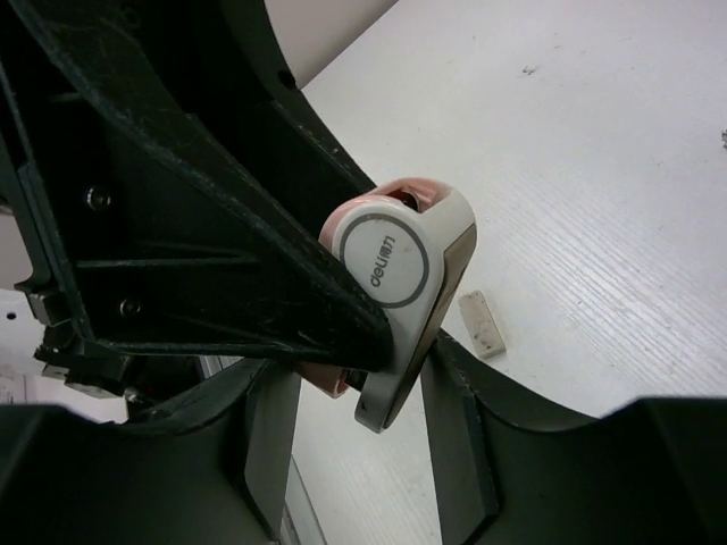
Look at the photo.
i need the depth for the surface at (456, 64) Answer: 52.2 cm
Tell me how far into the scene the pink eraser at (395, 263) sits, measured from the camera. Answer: 8.9 cm
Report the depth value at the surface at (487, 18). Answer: 53.2 cm
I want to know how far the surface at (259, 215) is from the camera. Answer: 9.4 cm
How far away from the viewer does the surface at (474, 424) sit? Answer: 7.6 cm
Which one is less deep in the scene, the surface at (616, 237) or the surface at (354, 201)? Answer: the surface at (354, 201)
